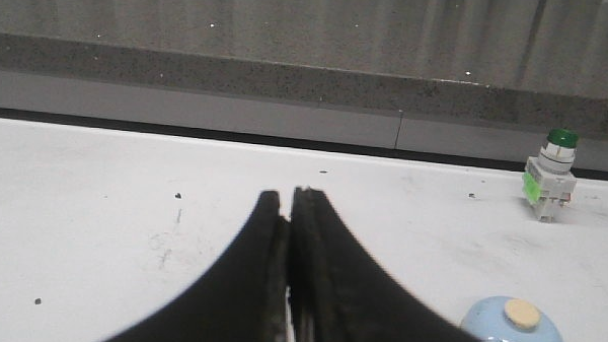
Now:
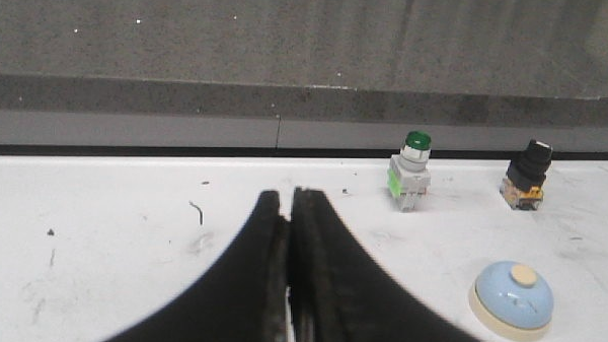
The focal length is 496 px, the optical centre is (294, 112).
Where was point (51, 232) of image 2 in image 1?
[178, 196]
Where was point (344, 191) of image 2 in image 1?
[470, 195]
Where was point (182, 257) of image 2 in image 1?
hidden
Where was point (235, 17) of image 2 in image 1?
[356, 25]
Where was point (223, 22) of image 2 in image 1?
[345, 29]
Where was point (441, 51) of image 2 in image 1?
[580, 64]
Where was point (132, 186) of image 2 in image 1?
[253, 166]
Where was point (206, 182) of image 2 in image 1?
[324, 171]
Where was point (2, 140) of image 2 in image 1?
[139, 116]
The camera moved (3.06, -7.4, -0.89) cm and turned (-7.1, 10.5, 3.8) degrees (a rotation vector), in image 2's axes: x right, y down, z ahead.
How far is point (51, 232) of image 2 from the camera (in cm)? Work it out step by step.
Same point in image 1: (178, 196)
Lens distortion: small
Corrected for the turn = (178, 196) rotated by (7.1, -10.5, -3.8) degrees = (83, 148)
Disparity in y = 148 − 232 = -84 px
Pixels from centre = 148 − 112 = 36 px
Depth = (focal length × move down − pixels from centre × move ahead) / disparity = (496 × (-7.4) − 36 × (-0.89)) / (-84) = (-3670.4 − (-32.04)) / (-84) = -3638.36 / (-84) = 43.3 cm
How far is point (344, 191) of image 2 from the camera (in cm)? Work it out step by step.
Same point in image 1: (470, 195)
Lens distortion: small
Corrected for the turn = (470, 195) rotated by (7.1, -10.5, -3.8) degrees = (374, 122)
Disparity in y = 122 − 191 = -69 px
Pixels from centre = 122 − 112 = 10 px
Depth = (focal length × move down − pixels from centre × move ahead) / disparity = (496 × (-7.4) − 10 × (-0.89)) / (-69) = (-3670.4 − (-8.9)) / (-69) = -3661.5 / (-69) = 53.1 cm
